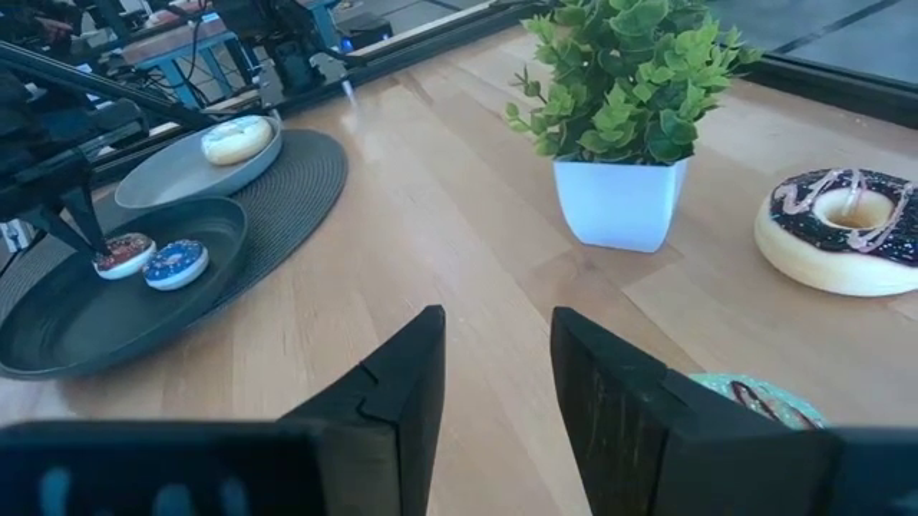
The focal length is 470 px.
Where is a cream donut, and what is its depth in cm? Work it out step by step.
Location: (235, 139)
Endpoints: (204, 151), (273, 128)
Span in the image = √((273 − 204)² + (151 − 128)²) = 73 px
Physical span ≈ 8.2 cm
Depth = focal length × physical span / span in the image = 470 × 8.2 / 73 = 52.8 cm
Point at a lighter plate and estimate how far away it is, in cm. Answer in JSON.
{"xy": [165, 181], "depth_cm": 53.8}
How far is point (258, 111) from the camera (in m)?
0.63
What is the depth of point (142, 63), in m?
1.66
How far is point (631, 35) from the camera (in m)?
0.20
